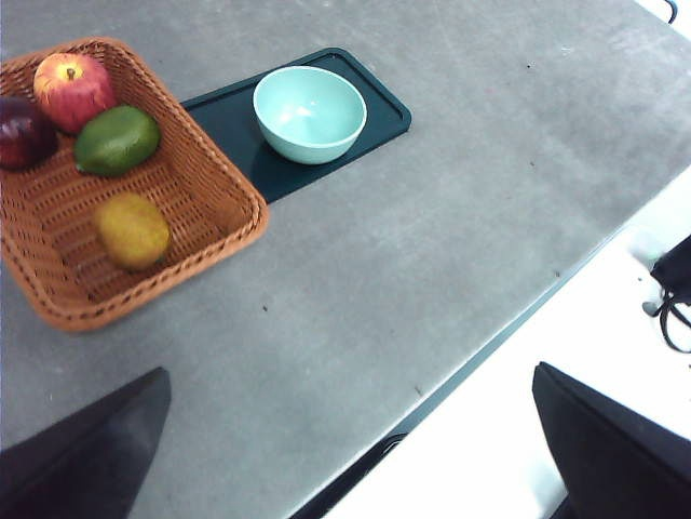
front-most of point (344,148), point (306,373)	point (306,373)
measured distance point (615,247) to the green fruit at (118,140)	54.4 centimeters
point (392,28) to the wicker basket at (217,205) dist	41.9 centimeters
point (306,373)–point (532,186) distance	36.8 centimeters
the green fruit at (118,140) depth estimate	44.7 centimeters
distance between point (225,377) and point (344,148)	26.5 centimeters
